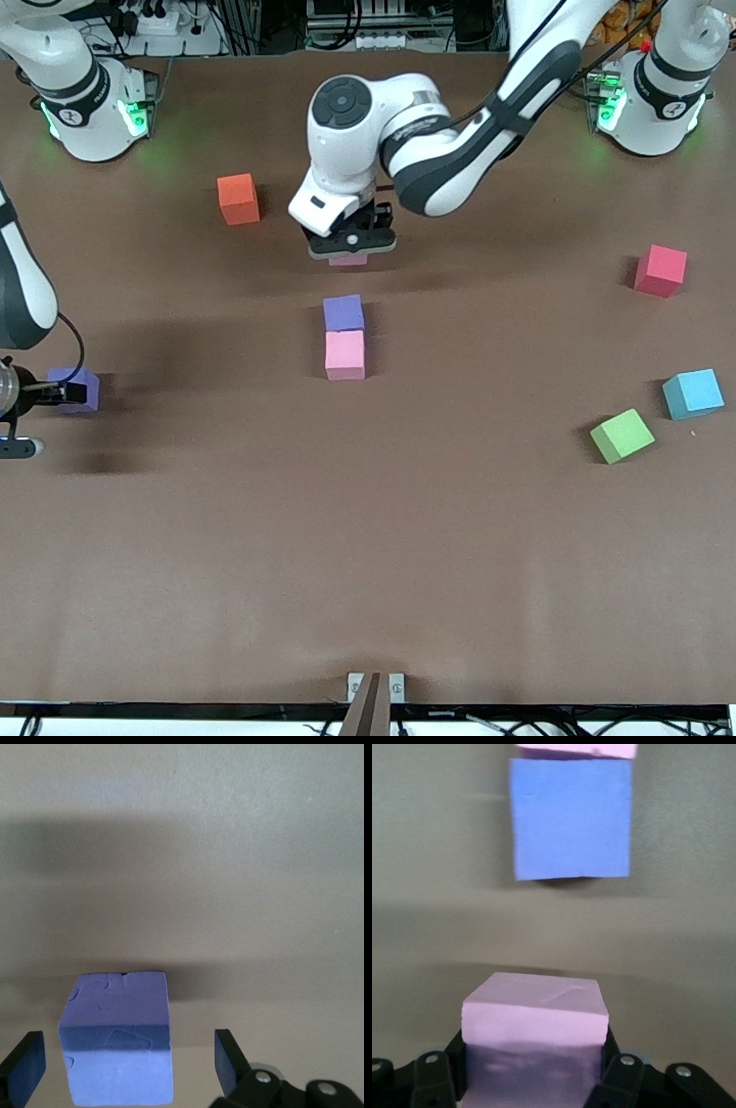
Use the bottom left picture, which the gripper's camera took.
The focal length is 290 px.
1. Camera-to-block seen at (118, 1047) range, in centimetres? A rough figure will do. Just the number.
14
